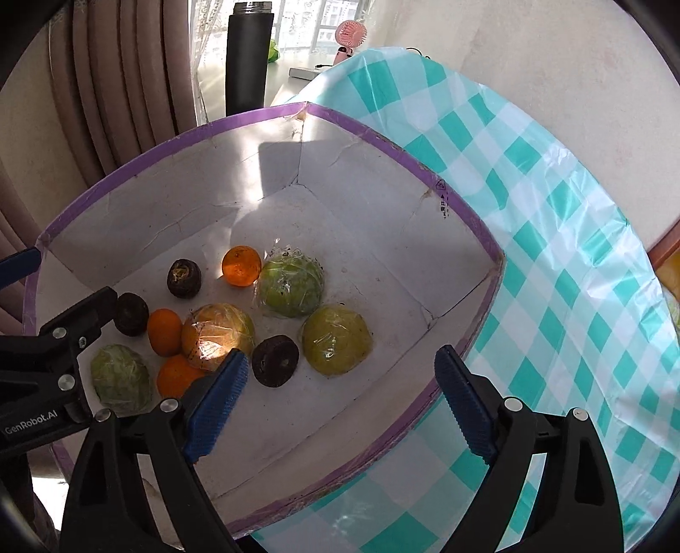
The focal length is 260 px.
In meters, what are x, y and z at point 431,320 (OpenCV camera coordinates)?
(0.090, 0.038, 0.253)

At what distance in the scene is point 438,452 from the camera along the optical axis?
0.633ft

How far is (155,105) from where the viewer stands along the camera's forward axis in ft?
1.32

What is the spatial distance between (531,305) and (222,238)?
413 mm

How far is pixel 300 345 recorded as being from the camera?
22.5 cm

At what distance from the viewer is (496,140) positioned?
359 mm

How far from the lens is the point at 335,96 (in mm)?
241

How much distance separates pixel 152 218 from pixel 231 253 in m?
0.10

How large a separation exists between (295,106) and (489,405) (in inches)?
11.00

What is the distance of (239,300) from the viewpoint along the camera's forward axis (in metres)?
0.23

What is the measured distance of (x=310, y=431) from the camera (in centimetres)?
18.9

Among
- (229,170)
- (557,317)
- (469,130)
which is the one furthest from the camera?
(469,130)

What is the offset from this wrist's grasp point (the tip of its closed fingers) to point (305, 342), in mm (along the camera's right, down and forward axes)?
(-31, 13, 84)

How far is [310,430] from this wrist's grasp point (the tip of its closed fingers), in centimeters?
10.7

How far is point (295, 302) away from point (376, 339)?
82 millimetres

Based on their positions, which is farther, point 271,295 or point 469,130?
point 469,130

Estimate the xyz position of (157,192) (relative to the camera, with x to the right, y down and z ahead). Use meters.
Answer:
(-0.174, -0.085, 0.192)

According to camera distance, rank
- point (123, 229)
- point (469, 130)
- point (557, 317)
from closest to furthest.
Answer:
1. point (123, 229)
2. point (557, 317)
3. point (469, 130)

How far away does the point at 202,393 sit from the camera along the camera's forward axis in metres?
0.08

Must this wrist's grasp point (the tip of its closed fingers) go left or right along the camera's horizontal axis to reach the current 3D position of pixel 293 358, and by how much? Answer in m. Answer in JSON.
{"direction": "left", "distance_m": 0.040}

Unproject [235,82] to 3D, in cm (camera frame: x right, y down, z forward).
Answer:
(-15.7, -29.5, 28.0)

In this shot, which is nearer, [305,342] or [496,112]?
[305,342]

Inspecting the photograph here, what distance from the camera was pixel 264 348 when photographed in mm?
184

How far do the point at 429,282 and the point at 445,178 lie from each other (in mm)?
165

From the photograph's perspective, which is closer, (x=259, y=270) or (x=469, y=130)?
(x=259, y=270)

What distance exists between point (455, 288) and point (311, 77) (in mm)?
628

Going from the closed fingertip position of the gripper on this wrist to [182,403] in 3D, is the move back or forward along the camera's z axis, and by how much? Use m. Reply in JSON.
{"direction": "back", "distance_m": 0.060}
